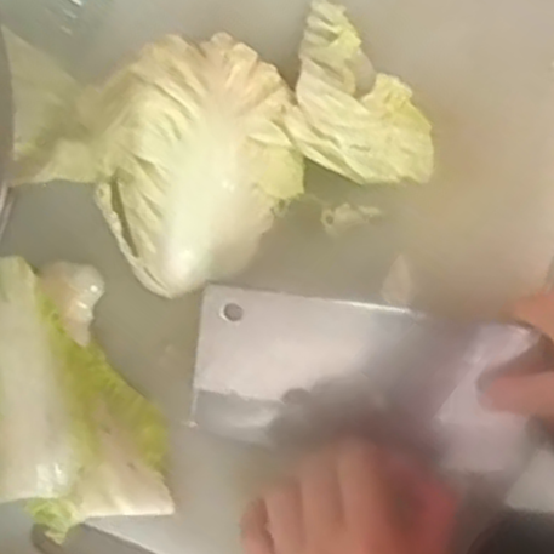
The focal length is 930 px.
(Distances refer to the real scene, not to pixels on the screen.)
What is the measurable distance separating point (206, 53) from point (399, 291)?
180 millimetres

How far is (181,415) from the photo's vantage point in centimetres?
54.7

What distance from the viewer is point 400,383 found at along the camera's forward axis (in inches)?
20.42

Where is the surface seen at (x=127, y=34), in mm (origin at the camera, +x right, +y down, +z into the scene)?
(-95, -155, 596)

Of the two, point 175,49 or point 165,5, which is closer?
point 175,49

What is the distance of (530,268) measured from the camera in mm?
557

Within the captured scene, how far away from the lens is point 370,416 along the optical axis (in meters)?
0.527

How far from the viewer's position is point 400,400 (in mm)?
524

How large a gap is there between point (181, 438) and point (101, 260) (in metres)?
0.117

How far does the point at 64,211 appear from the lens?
1.851ft

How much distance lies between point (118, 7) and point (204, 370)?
0.245 m

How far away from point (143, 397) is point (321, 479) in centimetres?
11.9

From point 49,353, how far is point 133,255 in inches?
2.84

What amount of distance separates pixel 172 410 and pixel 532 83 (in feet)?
0.981

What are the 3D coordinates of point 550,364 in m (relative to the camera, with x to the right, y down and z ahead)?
(0.139, 0.044, 0.470)

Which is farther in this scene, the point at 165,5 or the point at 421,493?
the point at 165,5

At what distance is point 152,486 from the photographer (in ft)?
1.748

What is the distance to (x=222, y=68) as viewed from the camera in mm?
527

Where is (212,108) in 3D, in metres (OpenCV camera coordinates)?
(-0.036, -0.093, 0.515)

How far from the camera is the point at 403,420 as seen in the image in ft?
1.728
